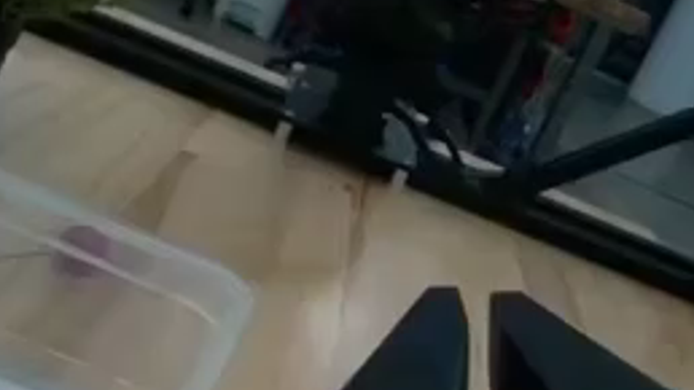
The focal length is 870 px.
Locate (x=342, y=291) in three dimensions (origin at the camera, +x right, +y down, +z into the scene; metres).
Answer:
(-0.002, 0.062, 0.556)

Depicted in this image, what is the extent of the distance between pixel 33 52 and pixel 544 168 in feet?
1.473

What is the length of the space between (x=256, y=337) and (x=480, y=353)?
14.6cm

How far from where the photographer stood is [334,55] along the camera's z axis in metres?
0.781

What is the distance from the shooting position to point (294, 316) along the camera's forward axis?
506 mm

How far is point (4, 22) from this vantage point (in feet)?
1.643

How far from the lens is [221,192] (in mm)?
623

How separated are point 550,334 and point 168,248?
16.41 inches

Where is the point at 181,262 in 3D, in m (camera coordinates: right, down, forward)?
(-0.090, 0.037, 0.484)

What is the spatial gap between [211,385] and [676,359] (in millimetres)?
424

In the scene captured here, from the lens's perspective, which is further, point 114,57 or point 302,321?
point 114,57

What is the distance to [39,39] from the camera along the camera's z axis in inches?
30.01

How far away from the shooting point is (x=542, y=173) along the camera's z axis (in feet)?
2.564

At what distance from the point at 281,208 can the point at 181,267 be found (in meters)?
0.165

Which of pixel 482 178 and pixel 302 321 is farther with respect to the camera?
pixel 482 178

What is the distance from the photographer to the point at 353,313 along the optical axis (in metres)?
0.534

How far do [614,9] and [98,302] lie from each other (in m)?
2.299

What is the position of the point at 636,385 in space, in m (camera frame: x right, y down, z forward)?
(0.026, 0.017, 0.076)

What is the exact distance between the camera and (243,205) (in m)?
0.618

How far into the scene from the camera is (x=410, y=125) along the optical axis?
0.765 m
